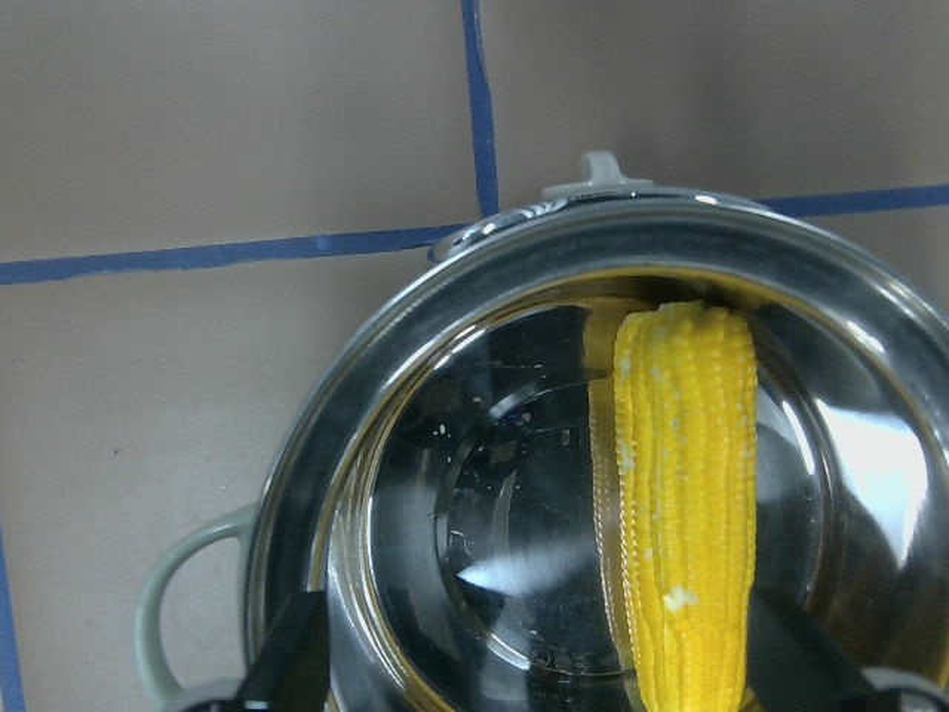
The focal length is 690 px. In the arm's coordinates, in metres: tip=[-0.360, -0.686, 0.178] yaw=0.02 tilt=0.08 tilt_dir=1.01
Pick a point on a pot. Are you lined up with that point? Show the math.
Pot: at (426, 503)
Going straight down, the gripper lands at: (492, 478)
Gap right in the image: about -0.029 m
Gap up in the image: about -0.009 m
Image right, in the arm's axes = (cos(yaw), sin(yaw)) = (cos(0.02), sin(0.02)) = (1.000, 0.020)
Image up, in the arm's axes = (-sin(yaw), cos(yaw)) = (-0.020, 1.000)
Move = gap right * image right + gap up * image up = -0.029 * (1.000, 0.020) + (-0.009) * (-0.020, 1.000) = (-0.029, -0.010) m
Goal = tip + move = (-0.360, -0.686) + (-0.029, -0.010) = (-0.389, -0.696) m
Length of the move = sqrt((-0.029)^2 + (-0.010)^2) = 0.031 m
Lined up (within 0.02 m)? 0.031 >= 0.02, so no
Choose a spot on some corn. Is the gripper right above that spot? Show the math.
Corn: at (684, 356)
Going straight down, the gripper lands at: (492, 478)
Gap right in the image: about 0.068 m
Gap up in the image: about 0.054 m
Image right, in the arm's axes = (cos(yaw), sin(yaw)) = (cos(0.02), sin(0.02)) = (1.000, 0.020)
Image up, in the arm's axes = (-sin(yaw), cos(yaw)) = (-0.020, 1.000)
Move = gap right * image right + gap up * image up = 0.068 * (1.000, 0.020) + 0.054 * (-0.020, 1.000) = (0.067, 0.055) m
Goal = tip + move = (-0.360, -0.686) + (0.067, 0.055) = (-0.293, -0.631) m
Length of the move = sqrt(0.067^2 + 0.055^2) = 0.087 m
Lined up (within 0.02 m)? 0.087 >= 0.02, so no
